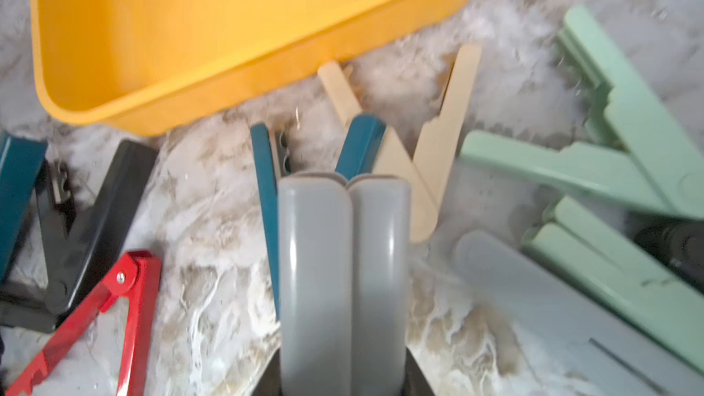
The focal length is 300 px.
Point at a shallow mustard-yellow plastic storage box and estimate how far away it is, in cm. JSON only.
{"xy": [185, 17], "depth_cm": 29.5}
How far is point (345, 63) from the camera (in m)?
0.255
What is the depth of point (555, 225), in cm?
18.2
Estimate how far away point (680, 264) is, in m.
0.163
